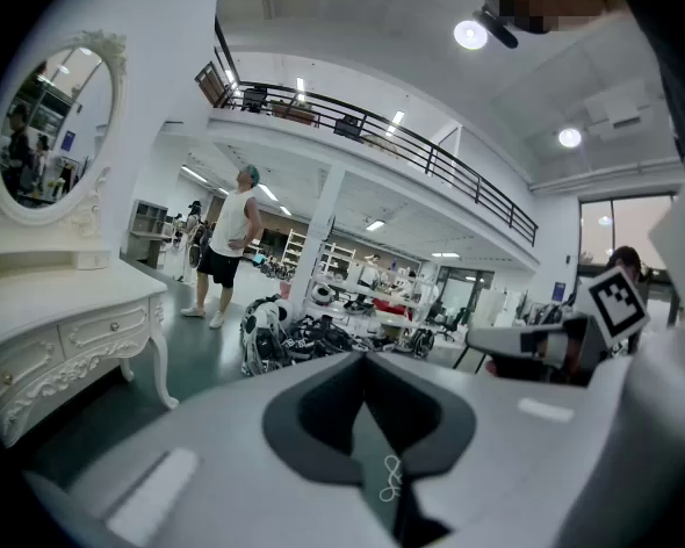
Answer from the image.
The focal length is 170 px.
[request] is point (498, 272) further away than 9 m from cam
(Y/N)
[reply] N.
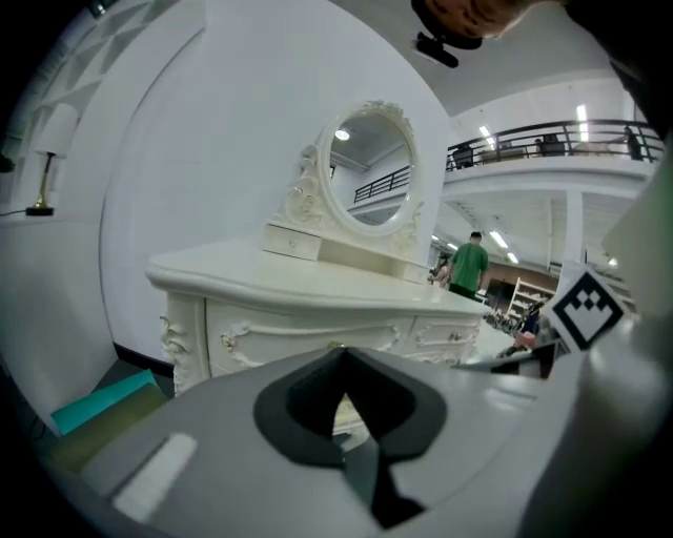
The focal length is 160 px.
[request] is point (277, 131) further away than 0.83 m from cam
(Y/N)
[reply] N.
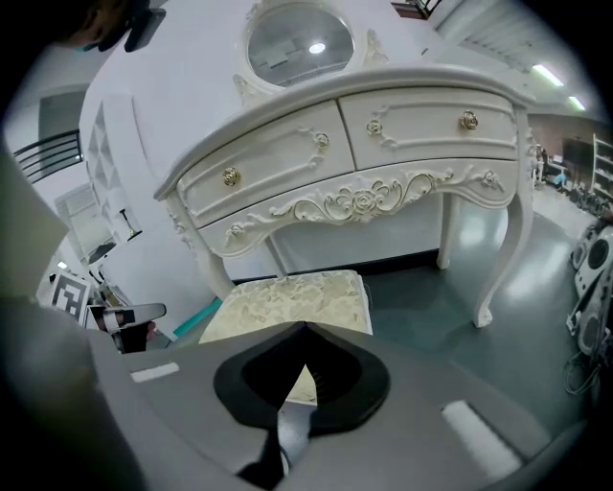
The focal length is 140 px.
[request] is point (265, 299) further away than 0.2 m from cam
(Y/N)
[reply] Y.
